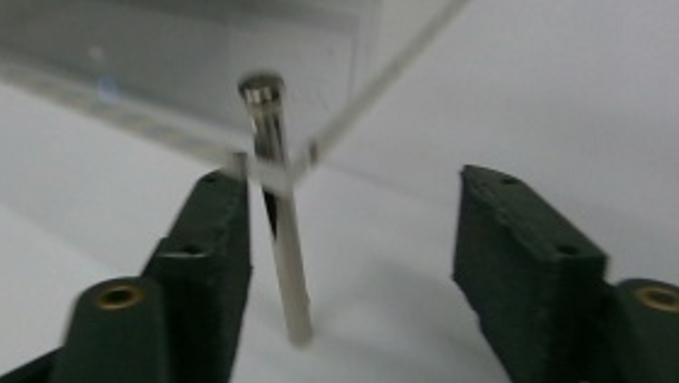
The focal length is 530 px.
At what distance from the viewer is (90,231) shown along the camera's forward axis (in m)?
0.161

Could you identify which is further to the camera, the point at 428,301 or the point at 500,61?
the point at 500,61

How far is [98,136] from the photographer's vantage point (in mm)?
185

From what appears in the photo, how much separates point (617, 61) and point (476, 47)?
42 mm

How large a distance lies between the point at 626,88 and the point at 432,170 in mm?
62

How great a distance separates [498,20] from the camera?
0.182 m

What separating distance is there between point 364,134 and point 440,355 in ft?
0.231

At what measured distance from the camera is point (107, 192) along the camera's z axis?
0.169 meters

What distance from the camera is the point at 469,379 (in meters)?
0.119

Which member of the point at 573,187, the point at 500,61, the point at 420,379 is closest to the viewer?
the point at 420,379

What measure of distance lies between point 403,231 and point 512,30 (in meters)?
0.084

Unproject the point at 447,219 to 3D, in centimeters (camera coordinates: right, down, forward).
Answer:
(2.8, 0.7, 14.3)

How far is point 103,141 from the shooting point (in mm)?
183

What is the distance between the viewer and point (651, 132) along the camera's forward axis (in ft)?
0.482

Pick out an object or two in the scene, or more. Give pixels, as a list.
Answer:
- near-corner posts (282, 246)

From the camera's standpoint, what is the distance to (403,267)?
0.450 feet

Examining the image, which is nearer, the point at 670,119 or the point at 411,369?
the point at 411,369

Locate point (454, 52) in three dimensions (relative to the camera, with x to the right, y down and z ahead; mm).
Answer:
(38, -47, 177)
